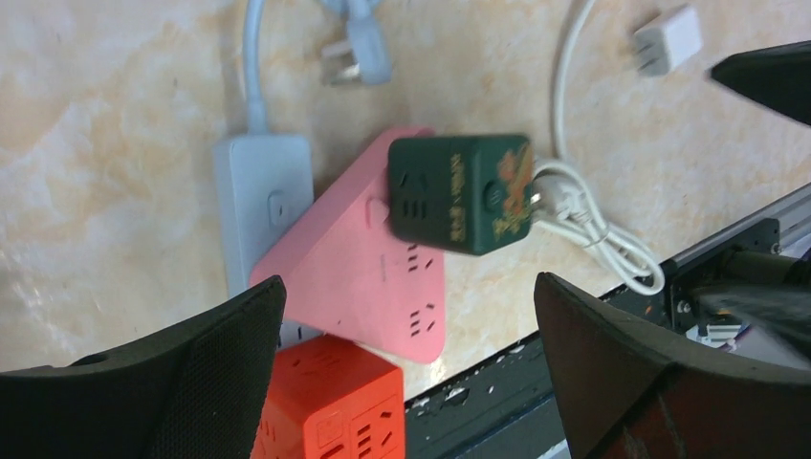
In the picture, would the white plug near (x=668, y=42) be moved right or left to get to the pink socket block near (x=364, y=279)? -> left
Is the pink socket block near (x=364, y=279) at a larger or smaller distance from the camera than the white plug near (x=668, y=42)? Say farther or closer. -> closer
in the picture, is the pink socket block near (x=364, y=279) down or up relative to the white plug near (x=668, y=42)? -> down
